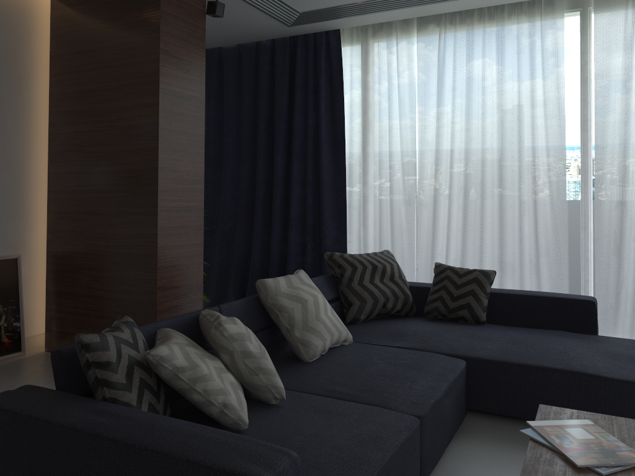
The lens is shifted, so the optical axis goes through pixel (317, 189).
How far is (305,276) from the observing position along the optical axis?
298cm

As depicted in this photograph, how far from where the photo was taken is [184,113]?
3.68 m

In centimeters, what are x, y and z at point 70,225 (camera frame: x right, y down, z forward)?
(-172, 26, 381)

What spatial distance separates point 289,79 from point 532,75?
2054 millimetres

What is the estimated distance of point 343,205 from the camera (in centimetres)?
468

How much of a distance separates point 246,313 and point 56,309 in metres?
1.96

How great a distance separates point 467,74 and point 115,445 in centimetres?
367

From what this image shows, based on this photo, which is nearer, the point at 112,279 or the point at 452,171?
the point at 112,279

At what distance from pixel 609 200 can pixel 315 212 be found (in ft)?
7.53

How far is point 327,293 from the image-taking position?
342 centimetres

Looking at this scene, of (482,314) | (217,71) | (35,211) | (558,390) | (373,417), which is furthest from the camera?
(217,71)

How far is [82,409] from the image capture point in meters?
1.50

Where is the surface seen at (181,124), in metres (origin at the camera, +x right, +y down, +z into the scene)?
(-0.91, -0.43, 3.65)

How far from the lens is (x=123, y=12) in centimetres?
362

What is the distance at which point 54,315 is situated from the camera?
386 centimetres

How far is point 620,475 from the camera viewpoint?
58.8 inches

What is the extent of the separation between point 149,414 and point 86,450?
0.17 metres

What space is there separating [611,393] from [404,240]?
7.12 ft

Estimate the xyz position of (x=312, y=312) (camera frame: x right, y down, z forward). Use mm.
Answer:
(-23, 608, 2707)

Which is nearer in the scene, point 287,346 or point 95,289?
point 287,346

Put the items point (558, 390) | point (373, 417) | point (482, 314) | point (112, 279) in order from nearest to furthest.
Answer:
point (373, 417) < point (558, 390) < point (482, 314) < point (112, 279)

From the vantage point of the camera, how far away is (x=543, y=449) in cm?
164

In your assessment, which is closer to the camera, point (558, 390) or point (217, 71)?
point (558, 390)
